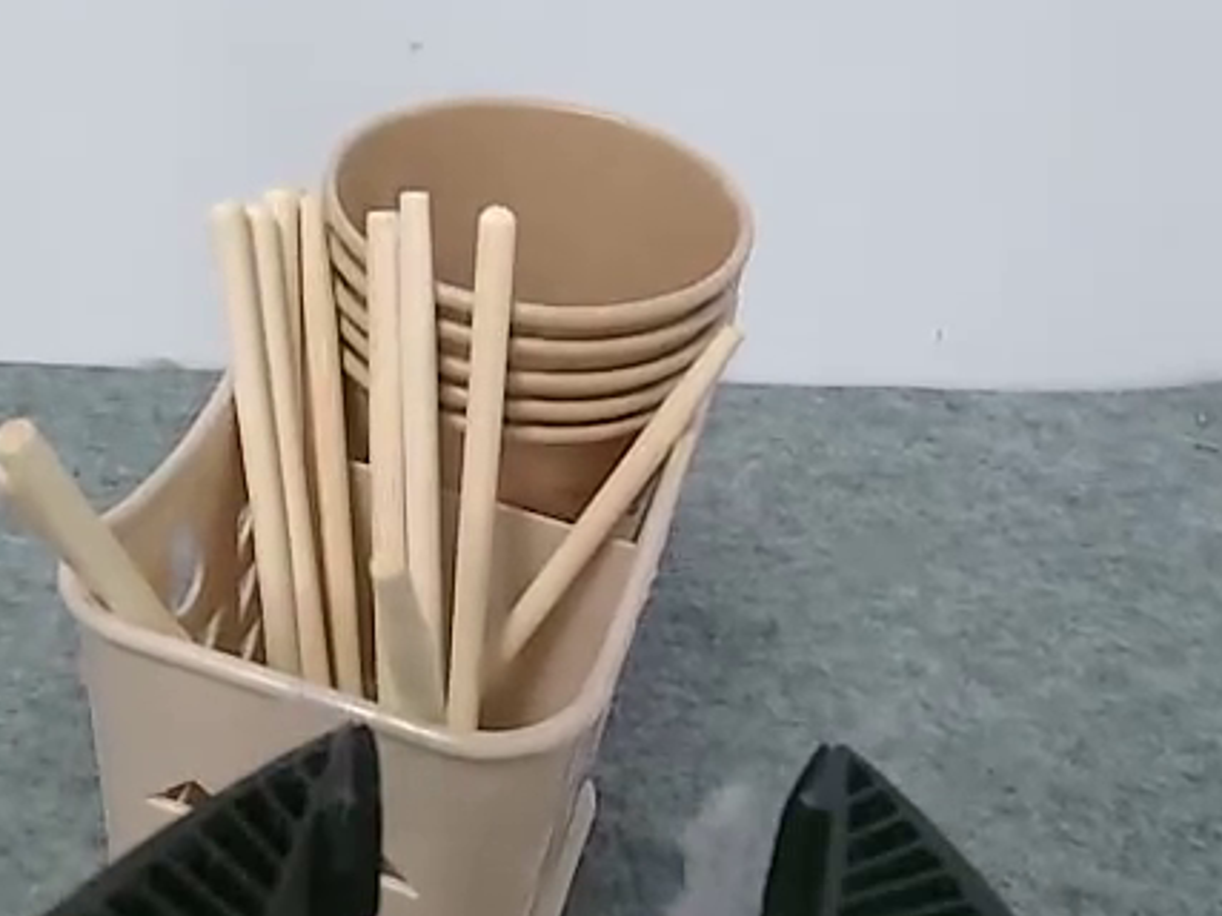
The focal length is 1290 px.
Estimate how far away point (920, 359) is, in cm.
54.1
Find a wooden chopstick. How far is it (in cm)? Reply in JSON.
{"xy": [316, 264], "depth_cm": 21.8}
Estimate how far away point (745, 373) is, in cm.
53.4
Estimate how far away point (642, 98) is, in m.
0.46
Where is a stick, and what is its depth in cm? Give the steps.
Position in the image: (691, 393)
Opposite edges: (493, 662), (737, 330)
Size in pixels = √((737 − 493)² + (662 − 330)²) = 412 px
Real size ≈ 7.1 cm
Depth = focal length × real size / size in pixels = 1290 × 7.1 / 412 = 22.2 cm
